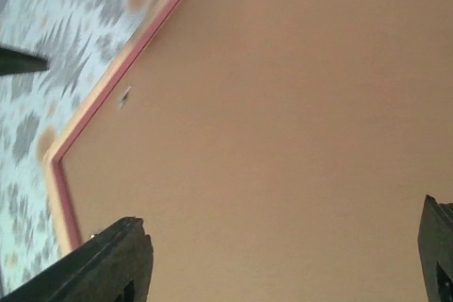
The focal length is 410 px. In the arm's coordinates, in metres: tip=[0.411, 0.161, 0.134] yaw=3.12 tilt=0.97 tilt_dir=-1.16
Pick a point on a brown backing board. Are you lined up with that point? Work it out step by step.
Brown backing board: at (411, 48)
Where the gripper would land if it went straight down: (424, 254)
Error right in the image ≈ 0.009 m (as if seen from straight overhead; perspective puts the point's pixel left of the landing spot)
Error up in the image ≈ 0.106 m
Image right, in the arm's axes = (cos(yaw), sin(yaw)) = (cos(3.12), sin(3.12)) = (-1.000, 0.022)
Image up, in the arm's axes = (-sin(yaw), cos(yaw)) = (-0.022, -1.000)
Move = error right × image right + error up × image up = 0.009 × (-1.000, 0.022) + 0.106 × (-0.022, -1.000) = (-0.011, -0.106) m
Goal = tip + move = (0.411, 0.161) + (-0.011, -0.106) = (0.400, 0.055) m
Distance to move = √((-0.011)² + (-0.106)²) = 0.107 m
Lined up (within 0.02 m)? 0.107 ≥ 0.02, so no
